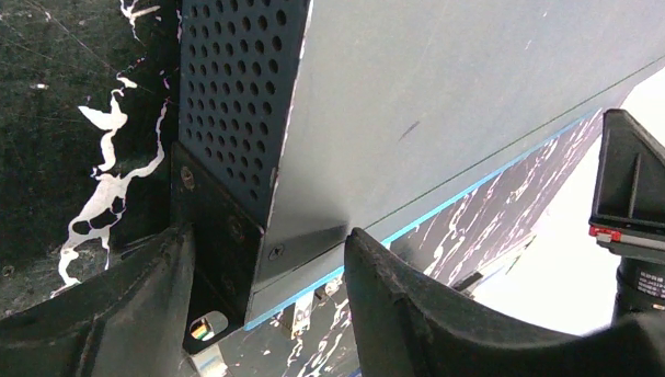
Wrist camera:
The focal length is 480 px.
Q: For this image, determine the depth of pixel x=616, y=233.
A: Roughly 37.8 cm.
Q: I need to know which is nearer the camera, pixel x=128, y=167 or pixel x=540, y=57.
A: Pixel x=128, y=167.
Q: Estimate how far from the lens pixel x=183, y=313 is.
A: Roughly 12.5 cm from the viewpoint.
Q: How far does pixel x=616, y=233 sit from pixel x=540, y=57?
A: It comes to 24.9 cm.
